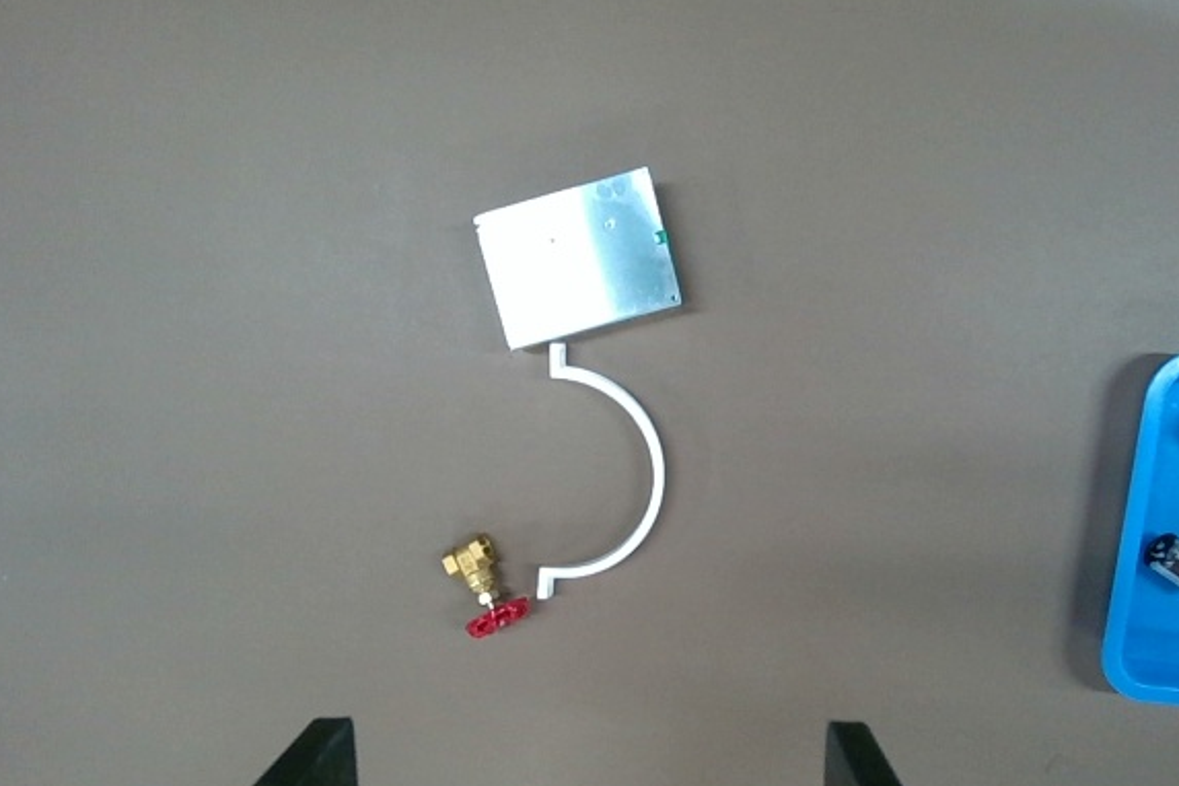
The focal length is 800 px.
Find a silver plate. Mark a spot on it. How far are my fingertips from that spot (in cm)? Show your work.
Where the fingertips would meet: pixel (590, 765), depth ≈ 16.4 cm
Silver plate: pixel (577, 258), depth ≈ 57.1 cm
Forward = object depth - fingertip depth = 57.1 - 16.4 = 40.7 cm
Right of the fingertips ≈ -3.5 cm
Down from the fingertips ≈ -20.9 cm
Straight-line distance = √(forward² + right² + down²) = √(40.7² + (-3.5)² + (-20.9)²) = 45.9 cm
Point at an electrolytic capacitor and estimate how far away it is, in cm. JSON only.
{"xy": [1171, 556], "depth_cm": 58.0}
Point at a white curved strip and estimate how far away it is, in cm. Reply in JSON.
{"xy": [562, 371], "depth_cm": 60.0}
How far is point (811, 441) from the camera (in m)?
0.614
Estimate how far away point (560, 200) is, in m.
0.564
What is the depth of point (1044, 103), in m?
0.569
